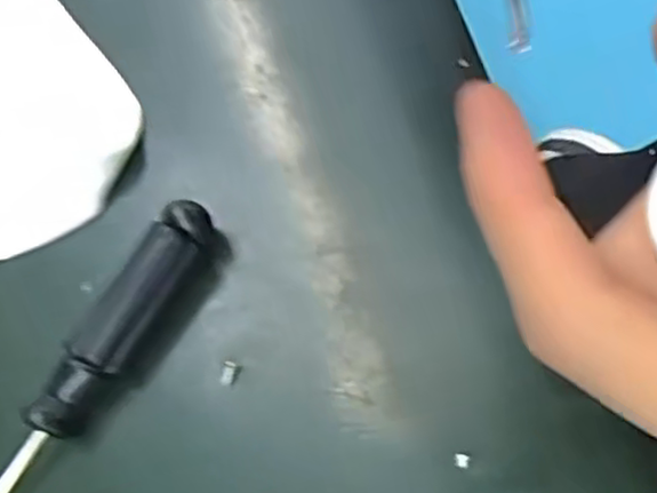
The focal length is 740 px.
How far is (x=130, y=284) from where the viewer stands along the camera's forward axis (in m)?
0.183

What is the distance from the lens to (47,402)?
7.07 inches

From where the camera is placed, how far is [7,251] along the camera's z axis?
0.681ft

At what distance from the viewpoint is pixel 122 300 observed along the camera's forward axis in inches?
7.18

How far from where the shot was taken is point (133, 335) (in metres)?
0.182

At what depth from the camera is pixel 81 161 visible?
0.211 m

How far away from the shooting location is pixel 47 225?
0.681 ft

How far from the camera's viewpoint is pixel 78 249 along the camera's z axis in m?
0.207
